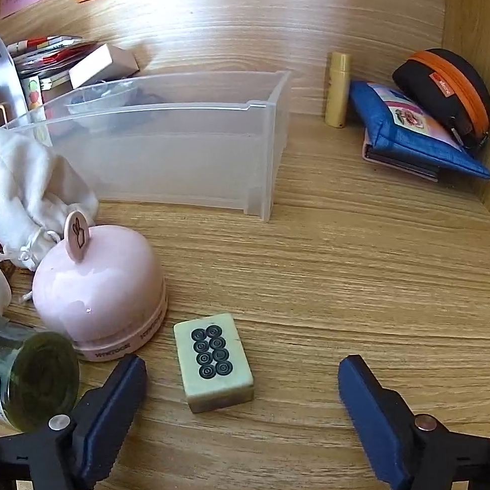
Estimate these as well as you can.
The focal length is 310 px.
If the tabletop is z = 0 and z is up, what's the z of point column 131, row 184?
about 1.6 centimeters
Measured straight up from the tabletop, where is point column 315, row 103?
about 2.2 centimeters
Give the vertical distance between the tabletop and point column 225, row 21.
about 13.9 centimeters
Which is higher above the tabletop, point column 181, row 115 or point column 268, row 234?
point column 181, row 115
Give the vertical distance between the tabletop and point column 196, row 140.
about 5.2 centimeters
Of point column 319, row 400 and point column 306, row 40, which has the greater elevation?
point column 306, row 40
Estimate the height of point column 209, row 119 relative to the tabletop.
about 6.7 centimeters
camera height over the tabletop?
about 11.4 centimeters
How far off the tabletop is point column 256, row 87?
about 6.0 centimeters
